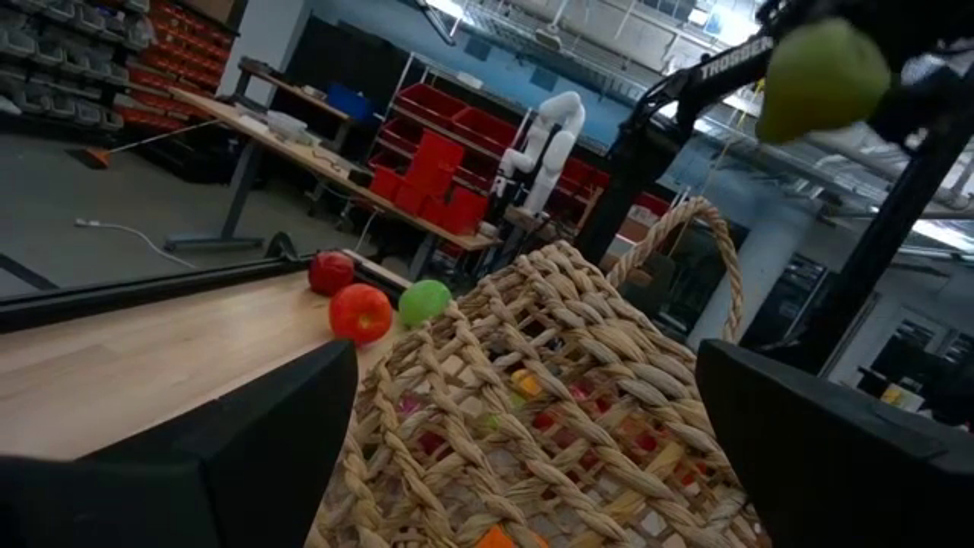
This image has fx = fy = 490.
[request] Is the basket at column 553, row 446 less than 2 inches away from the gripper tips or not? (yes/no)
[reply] No.
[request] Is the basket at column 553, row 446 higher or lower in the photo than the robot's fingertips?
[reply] Lower.
